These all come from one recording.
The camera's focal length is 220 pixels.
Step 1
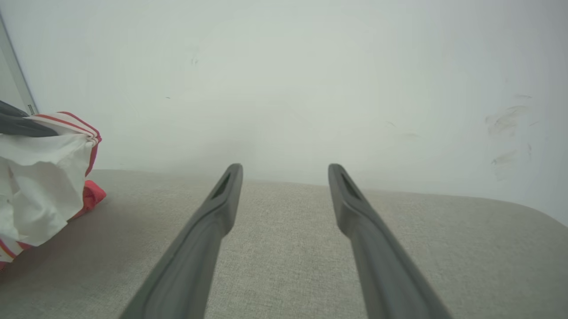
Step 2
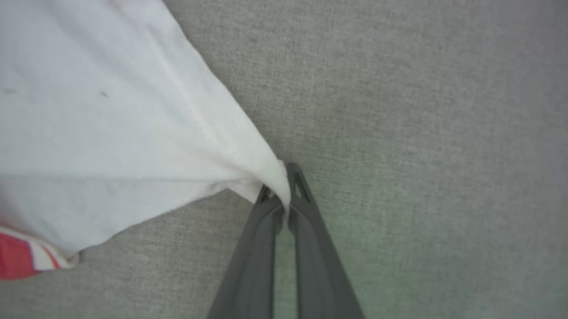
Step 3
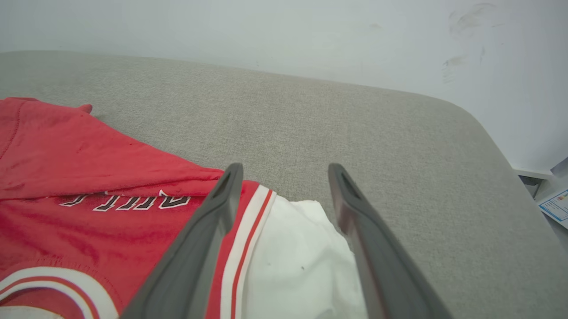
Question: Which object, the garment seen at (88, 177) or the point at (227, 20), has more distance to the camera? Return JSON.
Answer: {"value": "point at (227, 20)"}

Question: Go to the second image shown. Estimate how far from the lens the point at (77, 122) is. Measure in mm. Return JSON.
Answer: {"value_mm": 90}

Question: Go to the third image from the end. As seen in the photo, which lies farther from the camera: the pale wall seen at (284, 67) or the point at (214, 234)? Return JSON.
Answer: {"value": "pale wall seen at (284, 67)"}

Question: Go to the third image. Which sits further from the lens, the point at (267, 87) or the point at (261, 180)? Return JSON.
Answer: {"value": "point at (267, 87)"}

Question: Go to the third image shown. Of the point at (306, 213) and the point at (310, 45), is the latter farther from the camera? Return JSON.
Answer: {"value": true}

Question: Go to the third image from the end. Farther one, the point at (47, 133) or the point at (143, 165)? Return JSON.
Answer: {"value": "point at (143, 165)"}

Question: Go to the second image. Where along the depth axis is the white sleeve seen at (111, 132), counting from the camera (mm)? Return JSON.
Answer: {"value_mm": 91}

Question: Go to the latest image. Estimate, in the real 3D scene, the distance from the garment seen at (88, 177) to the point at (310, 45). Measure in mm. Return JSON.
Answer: {"value_mm": 511}

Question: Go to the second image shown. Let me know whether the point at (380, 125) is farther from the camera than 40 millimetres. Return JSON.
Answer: {"value": true}

